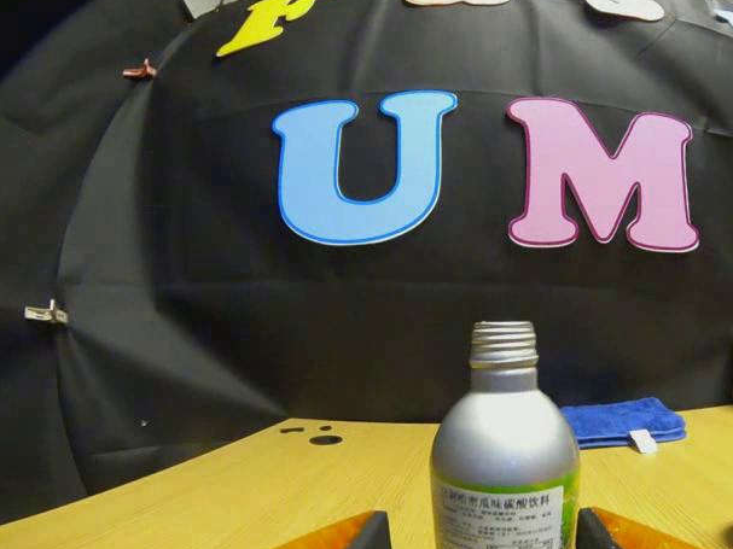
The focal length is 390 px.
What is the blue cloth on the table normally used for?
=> Wiping or drying surfaces
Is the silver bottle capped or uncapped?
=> The silver bottle is uncapped.
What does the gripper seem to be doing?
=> Reaching to grasp a bottle
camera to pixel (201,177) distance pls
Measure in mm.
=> 667 millimeters, roughly.
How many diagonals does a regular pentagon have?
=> A regular pentagon has five diagonals.
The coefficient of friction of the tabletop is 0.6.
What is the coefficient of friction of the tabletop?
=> 0.6
